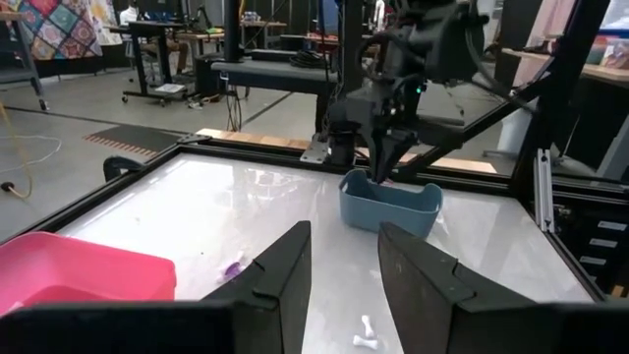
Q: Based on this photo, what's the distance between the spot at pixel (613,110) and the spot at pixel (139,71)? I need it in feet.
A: Around 15.5 ft, point to point.
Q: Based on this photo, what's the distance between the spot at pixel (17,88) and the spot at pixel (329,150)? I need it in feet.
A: Around 18.0 ft, point to point.
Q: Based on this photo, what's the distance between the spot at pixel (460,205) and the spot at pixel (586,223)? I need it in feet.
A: Around 0.8 ft, point to point.
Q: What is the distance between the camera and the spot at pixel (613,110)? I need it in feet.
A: It's about 7.1 ft away.
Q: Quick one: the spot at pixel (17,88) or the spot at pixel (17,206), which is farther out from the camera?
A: The spot at pixel (17,88) is the farther one.
